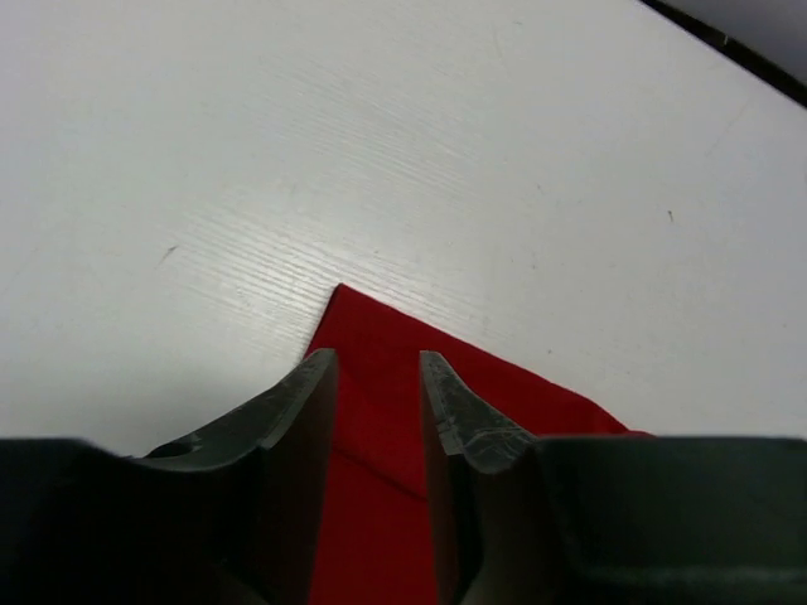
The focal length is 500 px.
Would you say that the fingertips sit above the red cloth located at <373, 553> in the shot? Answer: Yes.
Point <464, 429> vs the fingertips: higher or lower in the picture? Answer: Lower.
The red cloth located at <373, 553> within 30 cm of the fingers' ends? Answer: Yes.
